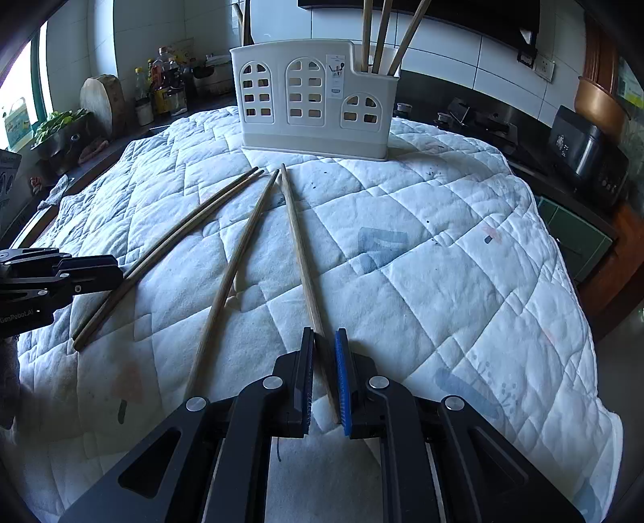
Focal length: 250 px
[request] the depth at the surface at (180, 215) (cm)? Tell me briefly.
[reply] 19.9 centimeters, roughly.
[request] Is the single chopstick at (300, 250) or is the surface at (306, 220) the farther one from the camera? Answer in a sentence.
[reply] The surface at (306, 220) is the farther one.
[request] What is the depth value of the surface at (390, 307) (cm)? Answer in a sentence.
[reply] The camera is 14.3 centimeters from the surface at (390, 307).
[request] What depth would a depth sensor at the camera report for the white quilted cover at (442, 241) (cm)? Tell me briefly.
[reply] Depth: 18.2 centimeters.
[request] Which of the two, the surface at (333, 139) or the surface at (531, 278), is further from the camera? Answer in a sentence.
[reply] The surface at (333, 139) is further.
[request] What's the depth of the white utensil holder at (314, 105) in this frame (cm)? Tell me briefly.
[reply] About 22.8 centimeters.
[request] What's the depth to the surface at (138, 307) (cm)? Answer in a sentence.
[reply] It's about 13.6 centimeters away.
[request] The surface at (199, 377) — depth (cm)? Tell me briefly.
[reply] 11.1 centimeters or so.
